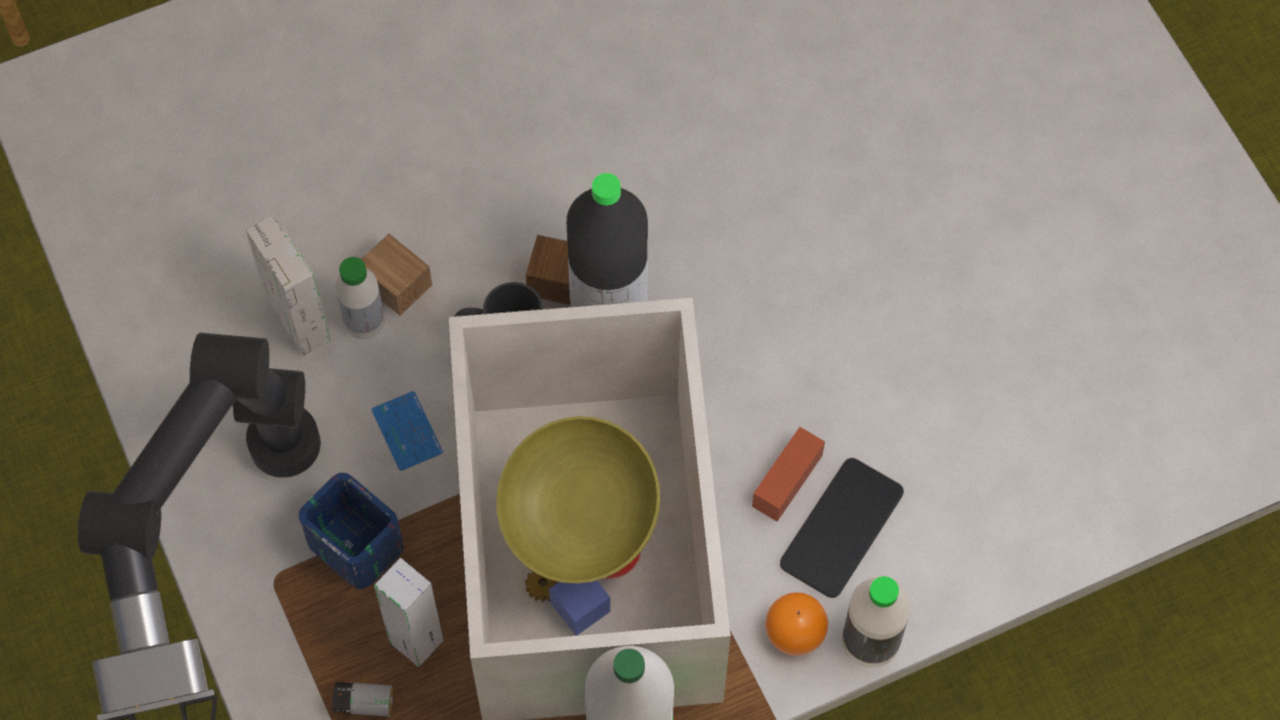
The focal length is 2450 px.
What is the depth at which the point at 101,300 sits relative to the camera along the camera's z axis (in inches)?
112.30

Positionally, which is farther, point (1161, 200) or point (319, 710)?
point (1161, 200)

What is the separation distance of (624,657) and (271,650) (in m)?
0.509

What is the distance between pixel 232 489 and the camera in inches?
108.31

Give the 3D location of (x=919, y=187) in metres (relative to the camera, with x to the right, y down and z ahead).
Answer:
(0.333, -0.206, 2.918)

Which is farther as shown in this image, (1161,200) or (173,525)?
(1161,200)

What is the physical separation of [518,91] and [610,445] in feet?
1.941

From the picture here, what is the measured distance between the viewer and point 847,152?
115.70 inches

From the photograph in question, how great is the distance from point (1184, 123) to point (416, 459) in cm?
101.1

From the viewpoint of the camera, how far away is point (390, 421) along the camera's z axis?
2786 mm

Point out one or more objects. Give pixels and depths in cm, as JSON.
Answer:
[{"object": "box", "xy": [409, 612], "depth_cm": 251.3}, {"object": "bin", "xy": [351, 530], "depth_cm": 272.7}]

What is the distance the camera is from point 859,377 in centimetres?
281.1

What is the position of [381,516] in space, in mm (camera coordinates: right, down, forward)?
(-283, 171, 2678)

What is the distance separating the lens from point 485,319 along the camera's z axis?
2.597 m

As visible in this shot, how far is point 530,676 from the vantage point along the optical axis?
250.5 centimetres

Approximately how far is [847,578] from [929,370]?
0.277 metres

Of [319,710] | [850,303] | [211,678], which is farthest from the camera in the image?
[211,678]

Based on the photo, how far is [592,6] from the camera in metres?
3.027
